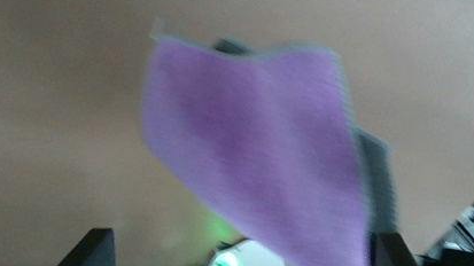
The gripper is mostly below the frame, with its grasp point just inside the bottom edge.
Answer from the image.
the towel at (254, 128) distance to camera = 205 millimeters
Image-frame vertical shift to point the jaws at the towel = up
